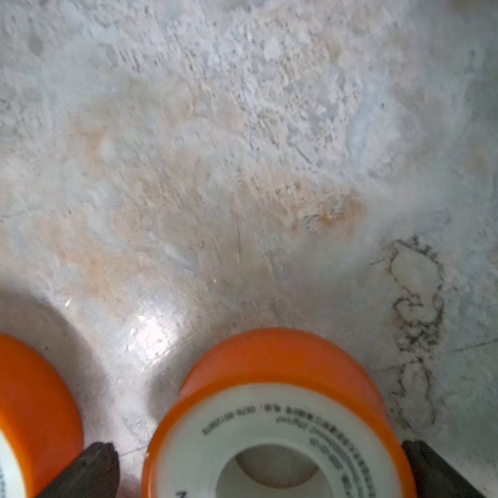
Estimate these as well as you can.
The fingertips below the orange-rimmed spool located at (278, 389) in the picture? yes
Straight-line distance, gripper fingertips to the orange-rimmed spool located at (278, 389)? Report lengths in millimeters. 32
